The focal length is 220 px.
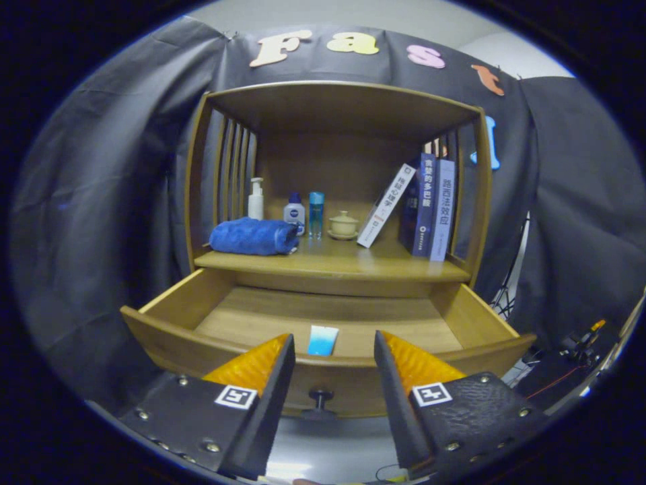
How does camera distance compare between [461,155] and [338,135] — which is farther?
[338,135]

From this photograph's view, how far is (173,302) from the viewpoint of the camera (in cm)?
27.3

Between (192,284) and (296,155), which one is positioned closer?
(192,284)

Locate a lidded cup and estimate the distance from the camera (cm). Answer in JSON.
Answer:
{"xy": [342, 224], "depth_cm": 57.8}

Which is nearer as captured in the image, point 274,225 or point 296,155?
point 274,225

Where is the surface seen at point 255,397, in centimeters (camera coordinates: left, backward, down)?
(2.8, -6.2, 6.9)

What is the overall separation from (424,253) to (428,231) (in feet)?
0.19

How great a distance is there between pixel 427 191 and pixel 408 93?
0.25 metres

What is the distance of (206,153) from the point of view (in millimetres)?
660

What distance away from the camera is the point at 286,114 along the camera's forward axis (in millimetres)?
443

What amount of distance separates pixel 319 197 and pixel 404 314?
0.39 meters

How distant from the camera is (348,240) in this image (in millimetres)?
594

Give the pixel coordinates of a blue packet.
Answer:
(323, 340)

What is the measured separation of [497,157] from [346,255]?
82.0cm

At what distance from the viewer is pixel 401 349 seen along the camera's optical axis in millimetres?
111

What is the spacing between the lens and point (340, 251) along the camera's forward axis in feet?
1.57

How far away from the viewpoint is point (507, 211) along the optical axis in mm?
693

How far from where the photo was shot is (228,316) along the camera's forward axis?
370mm

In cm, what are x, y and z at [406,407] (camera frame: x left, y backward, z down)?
(-3.0, -5.5, 7.1)

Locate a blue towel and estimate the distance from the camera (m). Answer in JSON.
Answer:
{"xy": [255, 236], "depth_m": 0.402}
